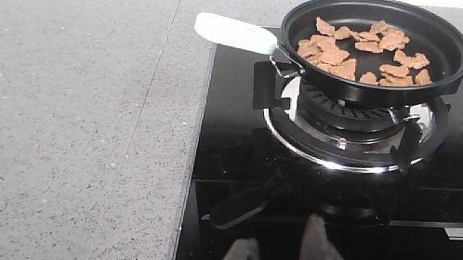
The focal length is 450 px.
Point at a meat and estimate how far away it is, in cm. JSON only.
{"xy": [416, 62], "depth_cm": 41.7}
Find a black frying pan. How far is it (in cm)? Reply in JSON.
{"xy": [434, 37], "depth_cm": 43.3}
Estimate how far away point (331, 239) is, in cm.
34.6
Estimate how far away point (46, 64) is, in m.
0.490
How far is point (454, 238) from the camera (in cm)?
35.5
